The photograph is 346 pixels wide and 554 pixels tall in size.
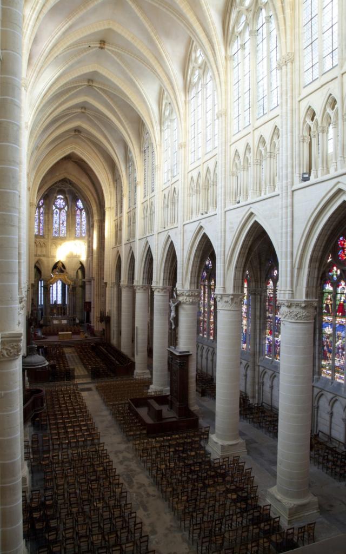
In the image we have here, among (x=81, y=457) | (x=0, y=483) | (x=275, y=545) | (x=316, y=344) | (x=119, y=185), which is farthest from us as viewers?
(x=119, y=185)

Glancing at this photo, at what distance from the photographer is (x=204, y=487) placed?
13047 millimetres

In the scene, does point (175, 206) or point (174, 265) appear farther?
point (174, 265)

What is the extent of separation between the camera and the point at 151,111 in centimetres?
2586

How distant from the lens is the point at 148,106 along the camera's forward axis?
2583 centimetres

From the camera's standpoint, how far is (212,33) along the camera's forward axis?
17406 mm

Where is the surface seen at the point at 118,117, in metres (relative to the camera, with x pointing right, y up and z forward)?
(-4.07, 11.96, 30.41)

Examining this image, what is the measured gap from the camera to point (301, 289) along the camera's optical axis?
41.8 feet

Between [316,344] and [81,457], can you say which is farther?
[316,344]

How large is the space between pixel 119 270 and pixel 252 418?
2364 centimetres

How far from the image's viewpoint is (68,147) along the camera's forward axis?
3941 cm

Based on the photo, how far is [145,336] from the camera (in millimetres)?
30047

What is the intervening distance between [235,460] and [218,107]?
14.5 metres

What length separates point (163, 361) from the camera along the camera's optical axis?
83.7 ft

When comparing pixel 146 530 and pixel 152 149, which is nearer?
pixel 146 530

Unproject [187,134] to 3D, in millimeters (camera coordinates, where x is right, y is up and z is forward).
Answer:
(782, 7774, 22156)

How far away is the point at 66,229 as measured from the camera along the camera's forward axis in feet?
185

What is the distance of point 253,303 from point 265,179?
10.5 meters

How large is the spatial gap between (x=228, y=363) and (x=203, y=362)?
13.9 meters

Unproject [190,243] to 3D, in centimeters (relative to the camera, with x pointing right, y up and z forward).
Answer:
(91, 175, 2097)

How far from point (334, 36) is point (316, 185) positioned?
4344 mm

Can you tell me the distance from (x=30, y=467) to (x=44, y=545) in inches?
227

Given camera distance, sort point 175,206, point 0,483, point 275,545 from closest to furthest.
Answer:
point 0,483 → point 275,545 → point 175,206
